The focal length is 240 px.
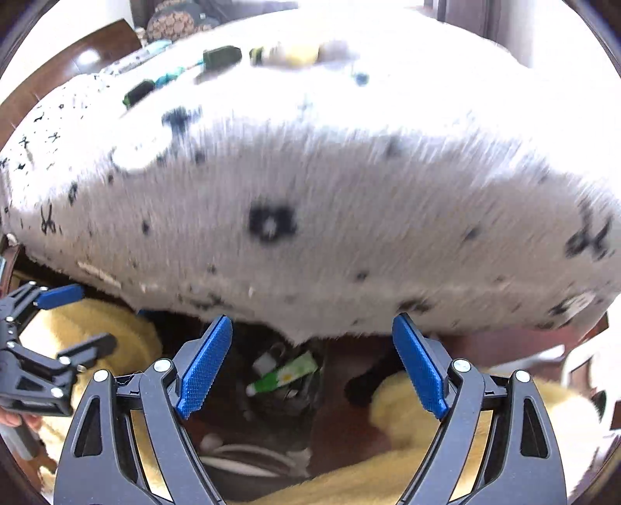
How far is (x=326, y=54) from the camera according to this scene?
0.176 m

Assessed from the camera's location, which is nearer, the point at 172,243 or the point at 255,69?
the point at 172,243

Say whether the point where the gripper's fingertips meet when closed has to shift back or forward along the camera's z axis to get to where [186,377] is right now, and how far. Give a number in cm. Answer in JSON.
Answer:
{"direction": "back", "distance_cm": 6.2}

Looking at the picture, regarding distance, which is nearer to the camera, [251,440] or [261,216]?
[261,216]

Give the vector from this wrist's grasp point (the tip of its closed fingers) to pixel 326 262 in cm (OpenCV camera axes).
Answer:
(0.9, -3.3, 1.3)

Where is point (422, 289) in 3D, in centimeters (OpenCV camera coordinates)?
(7.7, 2.3, 15.0)

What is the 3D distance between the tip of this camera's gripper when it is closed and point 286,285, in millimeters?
45

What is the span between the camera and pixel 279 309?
20.2cm

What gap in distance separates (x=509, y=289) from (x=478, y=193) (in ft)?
0.307

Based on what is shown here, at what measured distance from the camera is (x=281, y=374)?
46.5 centimetres

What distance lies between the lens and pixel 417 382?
7.9cm

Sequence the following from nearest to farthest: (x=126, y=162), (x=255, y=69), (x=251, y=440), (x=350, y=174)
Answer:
(x=350, y=174) < (x=126, y=162) < (x=255, y=69) < (x=251, y=440)

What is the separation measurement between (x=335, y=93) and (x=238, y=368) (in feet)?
1.756

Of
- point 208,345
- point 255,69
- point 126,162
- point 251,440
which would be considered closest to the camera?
point 208,345

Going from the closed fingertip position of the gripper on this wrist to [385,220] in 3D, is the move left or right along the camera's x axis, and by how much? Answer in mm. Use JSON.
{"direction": "right", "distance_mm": 38}

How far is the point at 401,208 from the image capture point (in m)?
0.113

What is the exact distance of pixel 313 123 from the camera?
0.387 feet

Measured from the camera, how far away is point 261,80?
154mm

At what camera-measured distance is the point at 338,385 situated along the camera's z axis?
443 millimetres

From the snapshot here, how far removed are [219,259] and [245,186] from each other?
0.058 m

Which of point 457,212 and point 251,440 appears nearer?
point 457,212

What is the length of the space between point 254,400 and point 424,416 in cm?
36.9

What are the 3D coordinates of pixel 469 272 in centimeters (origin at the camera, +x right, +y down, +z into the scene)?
(10.3, 1.1, 13.0)

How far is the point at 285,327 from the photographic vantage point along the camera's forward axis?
0.229 meters

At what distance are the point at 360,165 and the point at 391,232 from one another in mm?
39

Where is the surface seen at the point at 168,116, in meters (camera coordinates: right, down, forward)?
(-0.114, -0.112, 0.145)

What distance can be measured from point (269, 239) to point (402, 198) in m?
0.076
